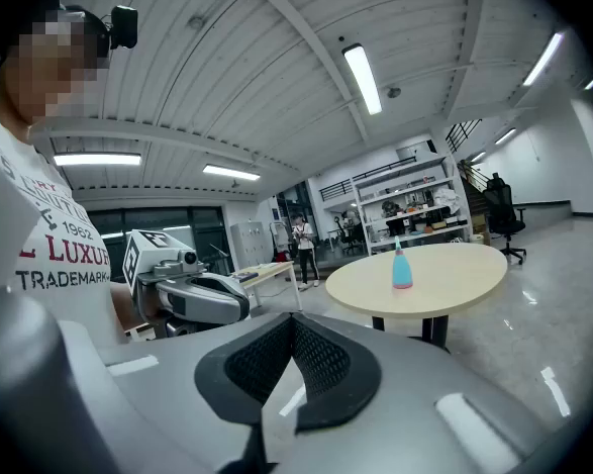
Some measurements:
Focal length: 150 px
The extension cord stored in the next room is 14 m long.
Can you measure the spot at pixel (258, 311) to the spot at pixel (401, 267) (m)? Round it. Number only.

2.5

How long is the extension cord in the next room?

14 m long

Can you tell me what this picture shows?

A wide-angle view from a gripper in a bright indoor workspace shows a round table with a blue object on it, a person in a printed white T-shirt close by on the left, and shelves and another person in the background.

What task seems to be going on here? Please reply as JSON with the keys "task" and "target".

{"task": "approaching an object on a round table with a gripper, perhaps to pick it up", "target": "blue bottle-like object with a pinkish base"}

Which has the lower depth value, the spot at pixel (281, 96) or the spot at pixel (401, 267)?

spot at pixel (401, 267)

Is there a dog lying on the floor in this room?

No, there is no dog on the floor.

